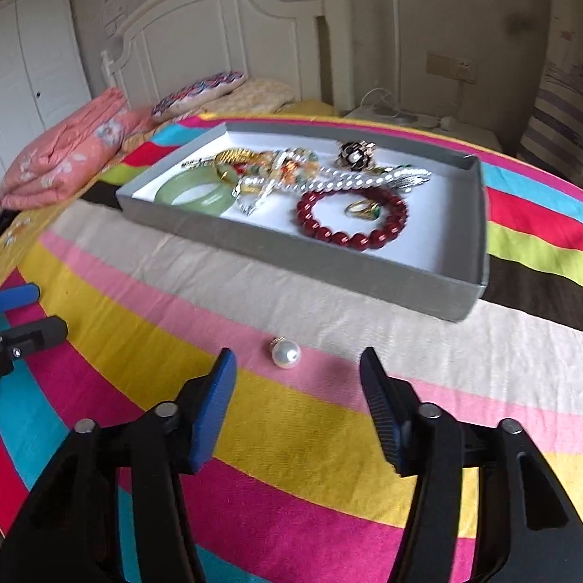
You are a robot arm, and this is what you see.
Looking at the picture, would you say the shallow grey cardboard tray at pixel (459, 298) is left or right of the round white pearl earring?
Right.

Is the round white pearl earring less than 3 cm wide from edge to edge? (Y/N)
Y.

